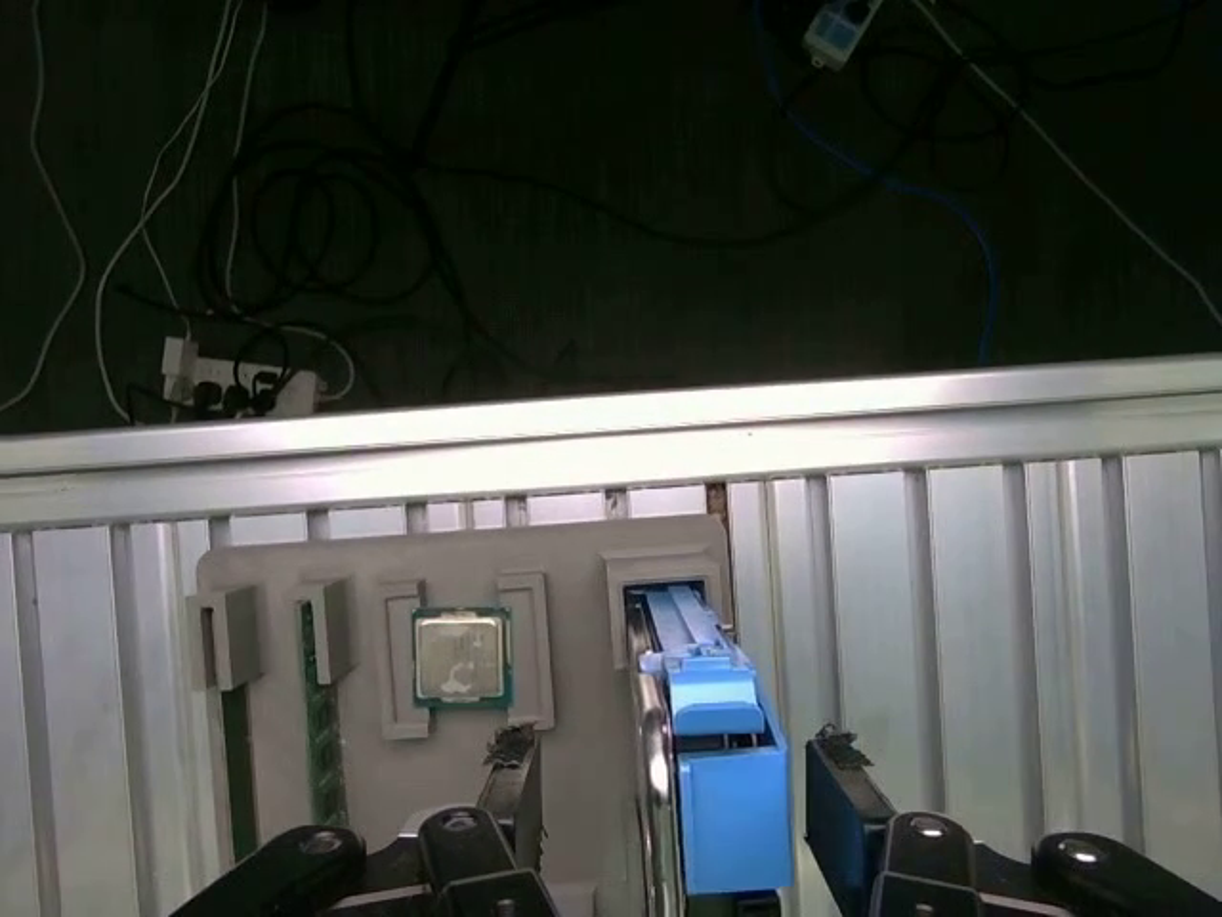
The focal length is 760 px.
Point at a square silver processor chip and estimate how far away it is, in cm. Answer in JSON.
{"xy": [461, 654], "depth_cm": 27.9}
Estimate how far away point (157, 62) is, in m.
1.115
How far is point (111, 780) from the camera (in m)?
0.298
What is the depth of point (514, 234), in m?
1.109
